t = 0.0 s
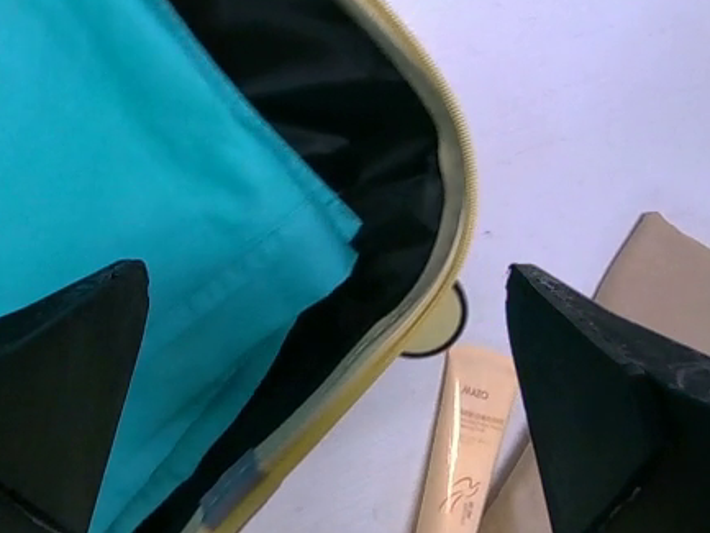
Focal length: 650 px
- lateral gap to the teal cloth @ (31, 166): left by 14cm
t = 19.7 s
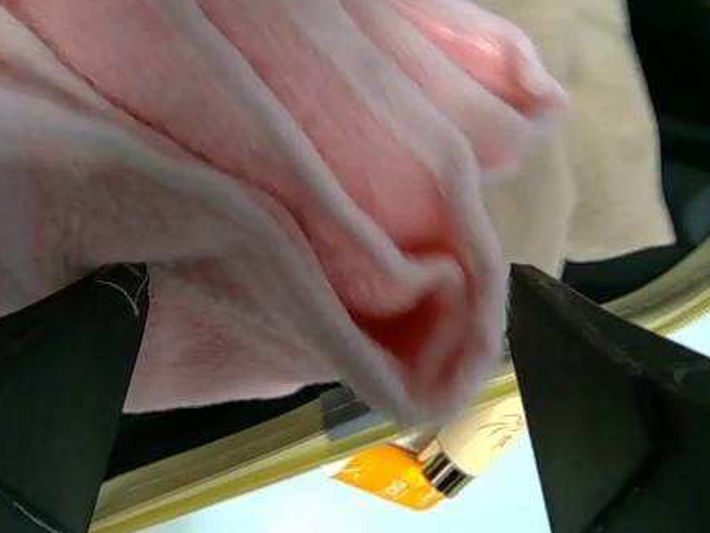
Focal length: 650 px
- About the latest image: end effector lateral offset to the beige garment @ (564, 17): right by 7cm
